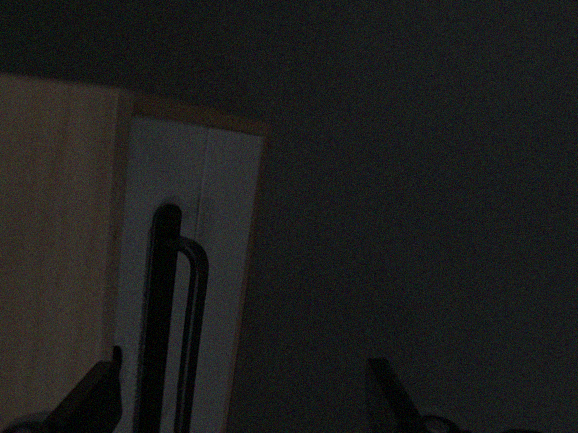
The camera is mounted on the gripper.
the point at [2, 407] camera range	0.268 m.
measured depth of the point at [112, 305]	0.238 m.
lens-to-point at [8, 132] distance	0.240 m.
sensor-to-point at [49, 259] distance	0.240 m.
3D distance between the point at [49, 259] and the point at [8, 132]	0.078 m.
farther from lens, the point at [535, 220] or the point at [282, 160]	The point at [282, 160].
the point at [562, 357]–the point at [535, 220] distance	0.115 m.
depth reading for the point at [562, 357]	0.347 m.
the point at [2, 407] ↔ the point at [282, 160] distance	0.295 m.
